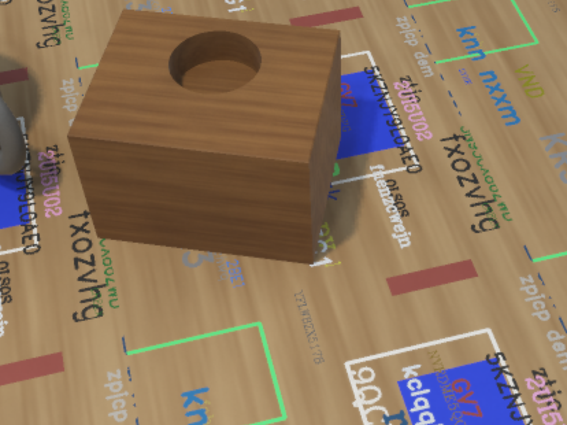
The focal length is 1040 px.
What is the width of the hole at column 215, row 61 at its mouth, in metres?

0.04 metres

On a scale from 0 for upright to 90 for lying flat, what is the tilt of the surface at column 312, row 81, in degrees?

90°

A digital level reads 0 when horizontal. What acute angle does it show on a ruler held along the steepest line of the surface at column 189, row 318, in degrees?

0°

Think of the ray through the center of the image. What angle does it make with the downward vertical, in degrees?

40°

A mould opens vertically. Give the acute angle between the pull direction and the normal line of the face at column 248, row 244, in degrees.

90°

